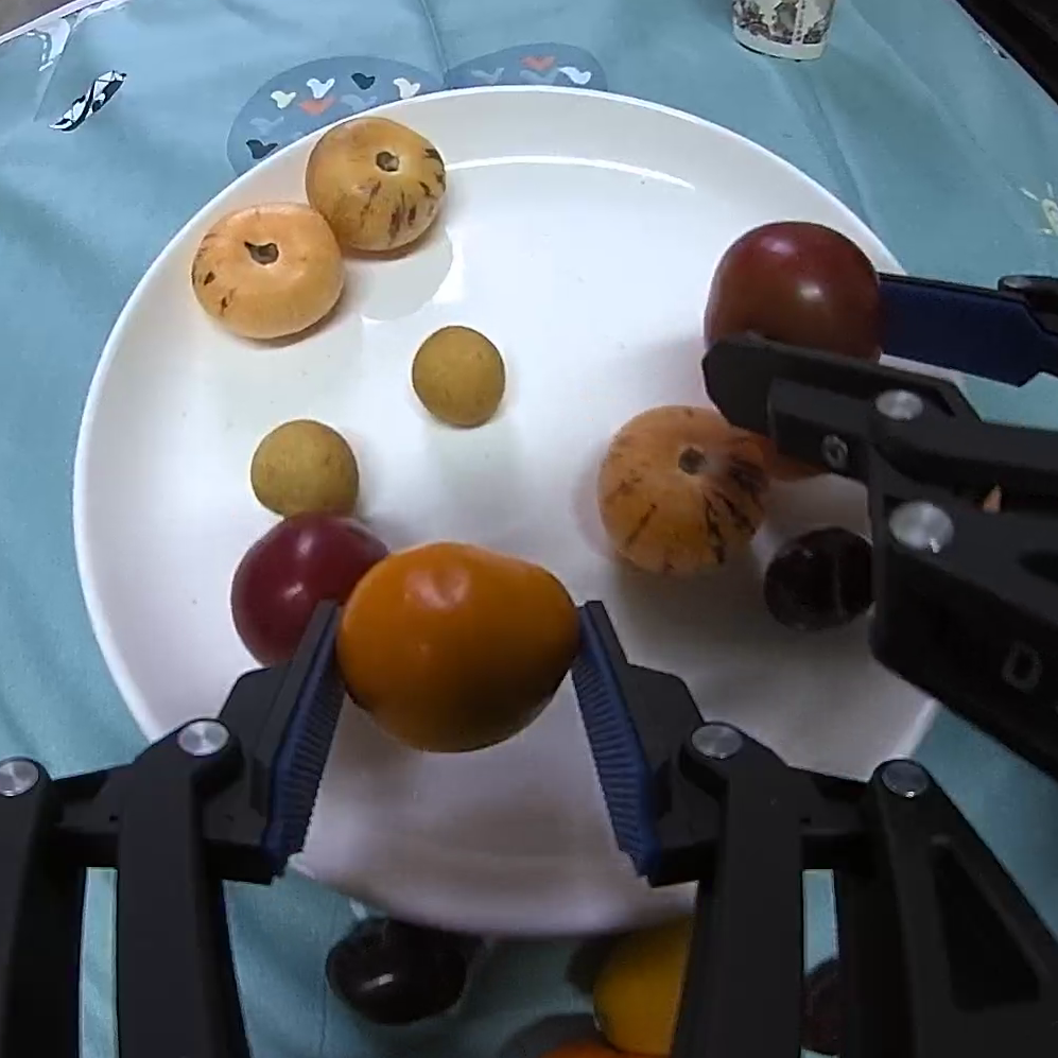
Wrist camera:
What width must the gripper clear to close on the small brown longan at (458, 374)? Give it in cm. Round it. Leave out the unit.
3
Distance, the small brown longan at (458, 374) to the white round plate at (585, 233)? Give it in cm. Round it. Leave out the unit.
8
